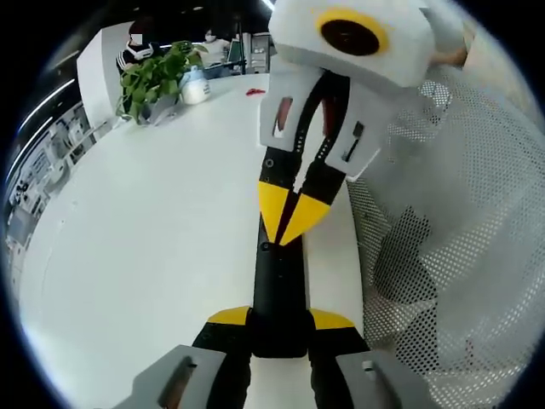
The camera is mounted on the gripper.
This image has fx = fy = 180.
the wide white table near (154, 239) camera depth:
158 millimeters
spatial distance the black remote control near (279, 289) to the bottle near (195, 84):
668 millimeters
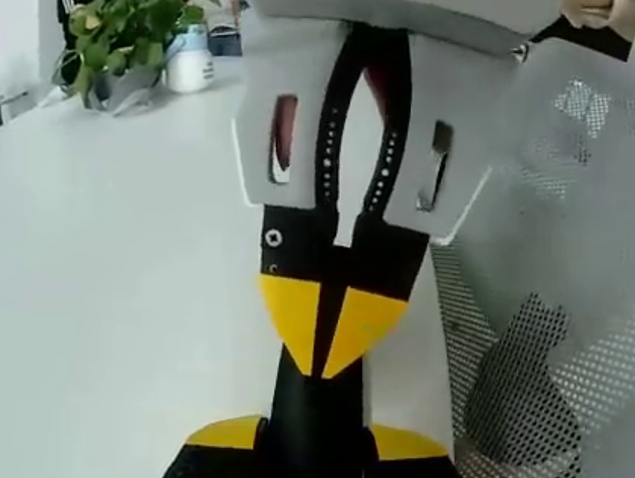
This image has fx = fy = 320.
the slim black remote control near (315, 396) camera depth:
110 millimeters
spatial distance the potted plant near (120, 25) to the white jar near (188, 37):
152 millimeters
